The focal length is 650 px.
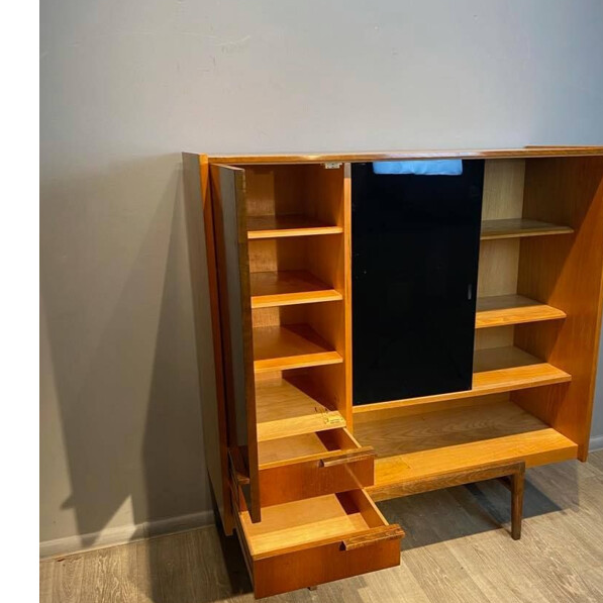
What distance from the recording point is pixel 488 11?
7.47 ft

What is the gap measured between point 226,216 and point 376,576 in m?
1.30

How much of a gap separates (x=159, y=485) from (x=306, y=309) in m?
0.82

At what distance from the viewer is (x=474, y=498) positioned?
8.25 feet

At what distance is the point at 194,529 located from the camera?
7.84ft

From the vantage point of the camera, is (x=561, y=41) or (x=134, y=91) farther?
(x=561, y=41)

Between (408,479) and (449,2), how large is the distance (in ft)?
5.31

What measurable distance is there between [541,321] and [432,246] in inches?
27.8

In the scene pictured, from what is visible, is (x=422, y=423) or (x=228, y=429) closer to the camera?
(x=228, y=429)

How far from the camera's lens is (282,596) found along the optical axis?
2042mm

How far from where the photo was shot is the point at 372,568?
162 cm

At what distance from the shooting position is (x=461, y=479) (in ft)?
7.03

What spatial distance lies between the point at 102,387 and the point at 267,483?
760mm

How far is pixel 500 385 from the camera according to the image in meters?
2.20

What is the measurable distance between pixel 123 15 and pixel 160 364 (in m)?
1.09

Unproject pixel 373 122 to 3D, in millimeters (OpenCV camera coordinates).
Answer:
(247, -613, 2242)

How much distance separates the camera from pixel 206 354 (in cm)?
215

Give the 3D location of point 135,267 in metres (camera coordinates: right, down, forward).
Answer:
(-0.54, -0.11, 2.15)

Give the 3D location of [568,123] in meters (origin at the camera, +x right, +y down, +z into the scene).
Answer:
(1.03, -0.68, 2.47)

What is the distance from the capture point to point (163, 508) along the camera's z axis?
2.36m

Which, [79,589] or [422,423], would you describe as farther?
[422,423]
